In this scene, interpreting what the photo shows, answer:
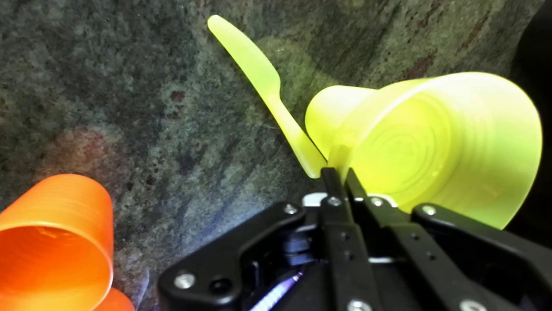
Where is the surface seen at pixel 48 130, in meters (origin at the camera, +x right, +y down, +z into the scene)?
(-0.164, -0.019, 0.226)

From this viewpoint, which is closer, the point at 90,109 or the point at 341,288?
the point at 341,288

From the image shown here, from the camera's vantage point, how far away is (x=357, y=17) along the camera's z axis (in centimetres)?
26.9

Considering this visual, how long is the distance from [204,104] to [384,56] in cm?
17.0

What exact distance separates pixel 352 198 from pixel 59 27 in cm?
21.3

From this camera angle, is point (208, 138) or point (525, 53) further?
point (525, 53)

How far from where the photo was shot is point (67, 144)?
0.234 metres

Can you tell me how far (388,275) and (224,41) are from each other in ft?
0.675

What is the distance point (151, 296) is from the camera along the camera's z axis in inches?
3.06

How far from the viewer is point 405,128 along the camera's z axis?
207 millimetres

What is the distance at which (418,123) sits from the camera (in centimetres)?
20.6

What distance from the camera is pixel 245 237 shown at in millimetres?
103

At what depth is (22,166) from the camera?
0.230 metres

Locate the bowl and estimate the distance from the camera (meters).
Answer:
(491, 147), 0.190 meters

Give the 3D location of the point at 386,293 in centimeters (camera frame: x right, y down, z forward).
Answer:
(2.8, 3.6, 8.3)

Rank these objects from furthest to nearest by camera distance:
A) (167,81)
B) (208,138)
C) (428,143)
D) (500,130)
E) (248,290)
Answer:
(208,138) > (167,81) > (428,143) > (500,130) > (248,290)

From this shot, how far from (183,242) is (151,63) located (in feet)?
0.538

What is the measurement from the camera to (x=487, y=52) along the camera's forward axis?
13.02 inches
